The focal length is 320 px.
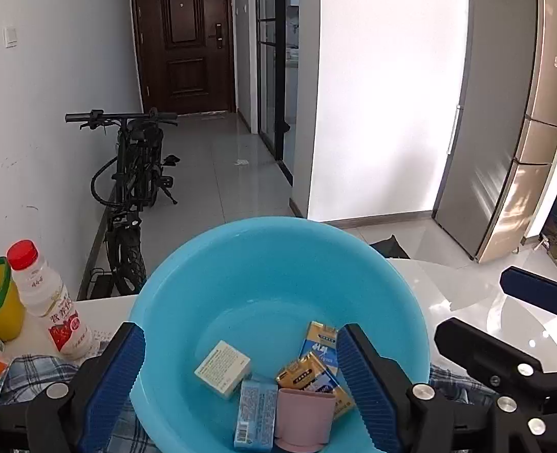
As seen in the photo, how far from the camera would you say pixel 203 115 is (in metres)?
3.92

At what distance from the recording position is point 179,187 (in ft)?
7.61

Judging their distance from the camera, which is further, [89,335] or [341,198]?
[341,198]

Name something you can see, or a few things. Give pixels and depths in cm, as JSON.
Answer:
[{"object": "blue basin", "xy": [277, 287], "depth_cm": 42.3}, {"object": "pink cup", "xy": [304, 419], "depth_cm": 28.5}, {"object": "red-capped bottle", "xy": [49, 303], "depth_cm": 30.3}, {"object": "white box", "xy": [223, 369], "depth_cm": 31.8}, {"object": "pale blue packet", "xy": [255, 414], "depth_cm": 29.4}]

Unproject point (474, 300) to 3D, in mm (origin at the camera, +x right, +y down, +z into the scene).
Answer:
(383, 133, 510)

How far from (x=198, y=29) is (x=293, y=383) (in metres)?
4.03

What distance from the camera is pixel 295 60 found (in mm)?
2207

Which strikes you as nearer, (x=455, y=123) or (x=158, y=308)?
(x=158, y=308)

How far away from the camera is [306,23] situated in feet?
4.38

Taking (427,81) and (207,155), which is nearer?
(427,81)

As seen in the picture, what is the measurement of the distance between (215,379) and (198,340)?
0.240 feet

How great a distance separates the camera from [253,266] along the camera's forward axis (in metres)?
0.40

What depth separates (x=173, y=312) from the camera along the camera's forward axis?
1.079ft

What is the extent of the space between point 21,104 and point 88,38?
1.10 m

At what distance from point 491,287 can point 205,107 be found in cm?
399.5

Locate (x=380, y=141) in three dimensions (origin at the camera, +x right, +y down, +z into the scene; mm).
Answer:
(579, -475, 1662)

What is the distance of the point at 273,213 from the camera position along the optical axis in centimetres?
205.9

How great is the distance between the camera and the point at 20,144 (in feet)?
2.81
